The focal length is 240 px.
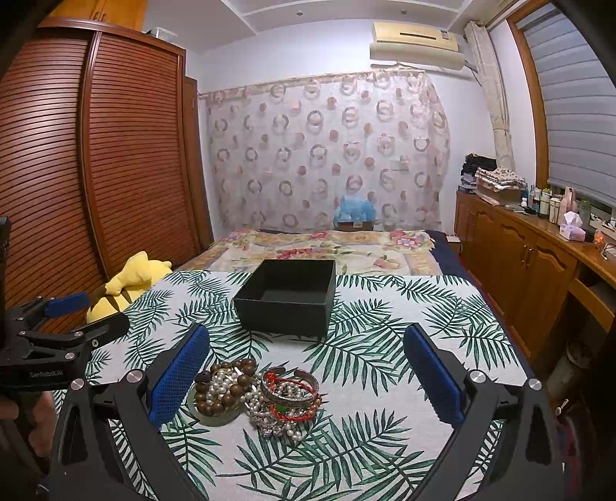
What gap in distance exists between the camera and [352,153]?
6.415ft

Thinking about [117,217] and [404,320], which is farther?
[117,217]

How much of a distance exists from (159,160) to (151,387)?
1.379 metres

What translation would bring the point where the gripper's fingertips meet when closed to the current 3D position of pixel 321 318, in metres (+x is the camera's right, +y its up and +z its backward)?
(0.018, -0.037, -0.168)

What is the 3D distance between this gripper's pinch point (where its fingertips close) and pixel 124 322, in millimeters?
140

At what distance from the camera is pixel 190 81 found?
1.705m

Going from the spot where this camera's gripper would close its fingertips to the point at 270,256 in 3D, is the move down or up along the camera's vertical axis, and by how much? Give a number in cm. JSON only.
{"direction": "up", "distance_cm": 5.9}

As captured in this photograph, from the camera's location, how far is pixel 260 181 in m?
2.192

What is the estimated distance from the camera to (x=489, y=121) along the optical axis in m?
1.455

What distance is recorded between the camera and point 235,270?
1172 mm

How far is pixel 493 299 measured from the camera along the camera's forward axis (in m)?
1.267

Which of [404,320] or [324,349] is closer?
[324,349]

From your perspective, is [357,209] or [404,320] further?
[357,209]

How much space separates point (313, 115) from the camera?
6.113 feet

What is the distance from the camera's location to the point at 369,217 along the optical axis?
6.690ft

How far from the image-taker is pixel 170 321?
35.8cm

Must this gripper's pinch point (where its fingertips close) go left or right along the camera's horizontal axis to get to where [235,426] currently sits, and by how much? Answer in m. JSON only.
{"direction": "left", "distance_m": 0.075}

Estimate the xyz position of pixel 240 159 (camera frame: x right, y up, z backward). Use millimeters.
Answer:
(-652, 996, -2130)

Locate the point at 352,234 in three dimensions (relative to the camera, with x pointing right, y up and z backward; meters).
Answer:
(0.291, 0.167, -1.505)

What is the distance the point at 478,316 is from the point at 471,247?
1.760 m

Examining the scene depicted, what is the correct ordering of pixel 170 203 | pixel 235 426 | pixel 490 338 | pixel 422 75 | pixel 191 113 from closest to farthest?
1. pixel 235 426
2. pixel 490 338
3. pixel 170 203
4. pixel 422 75
5. pixel 191 113

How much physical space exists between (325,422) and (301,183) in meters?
2.132

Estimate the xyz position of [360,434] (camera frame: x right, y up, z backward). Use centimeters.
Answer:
(5.1, -16.6, -17.7)

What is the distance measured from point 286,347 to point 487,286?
67.98 inches

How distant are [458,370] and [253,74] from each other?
2607 mm

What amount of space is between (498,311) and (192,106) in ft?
10.468

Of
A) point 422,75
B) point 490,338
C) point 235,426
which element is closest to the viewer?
point 235,426
